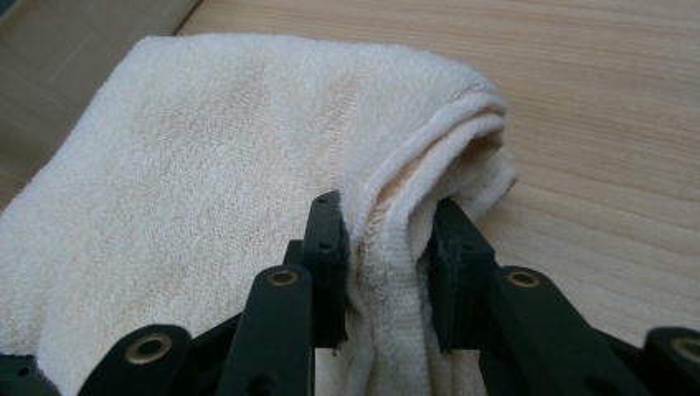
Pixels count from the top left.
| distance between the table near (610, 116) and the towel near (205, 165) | 14.4 centimeters |
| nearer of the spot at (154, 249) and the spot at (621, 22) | the spot at (154, 249) |
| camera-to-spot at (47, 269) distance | 9.9 centimeters |
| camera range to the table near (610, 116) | 13.4 centimeters |
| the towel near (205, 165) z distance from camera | 9.8 centimeters |
